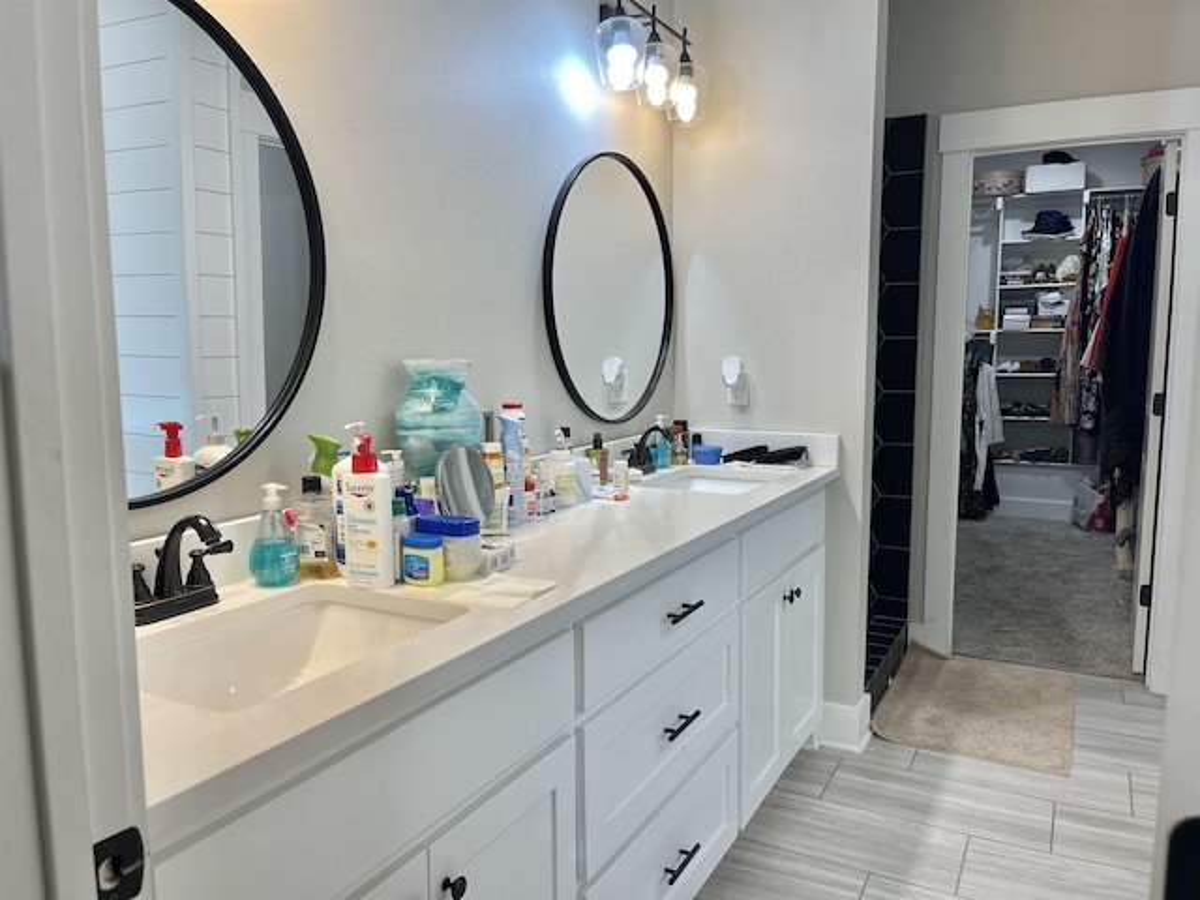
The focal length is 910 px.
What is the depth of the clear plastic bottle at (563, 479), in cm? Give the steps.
Edges: (559, 450), (569, 507)
Physical span ≈ 13.7 cm
Apparent span = √((569 − 559)² + (507 − 450)²) = 58 px
Depth = focal length × physical span ÷ apparent span = 910 × 13.7 ÷ 58 = 214.9 cm
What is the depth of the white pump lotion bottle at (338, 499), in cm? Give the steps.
Edges: (360, 422), (339, 574)
Physical span ≈ 24.3 cm
Apparent span = √((360 − 339)² + (574 − 422)²) = 153 px
Depth = focal length × physical span ÷ apparent span = 910 × 24.3 ÷ 153 = 144.5 cm
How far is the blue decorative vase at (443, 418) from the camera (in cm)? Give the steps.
Edges: (430, 359), (430, 476)
Physical span ≈ 23.2 cm
Apparent span = 476 − 359 = 117 px
Depth = focal length × physical span ÷ apparent span = 910 × 23.2 ÷ 117 = 180.4 cm
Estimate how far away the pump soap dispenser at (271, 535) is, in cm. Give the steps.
Edges: (274, 482), (273, 588)
Physical span ≈ 16.7 cm
Apparent span = √((274 − 273)² + (588 − 482)²) = 106 px
Depth = focal length × physical span ÷ apparent span = 910 × 16.7 ÷ 106 = 143.4 cm
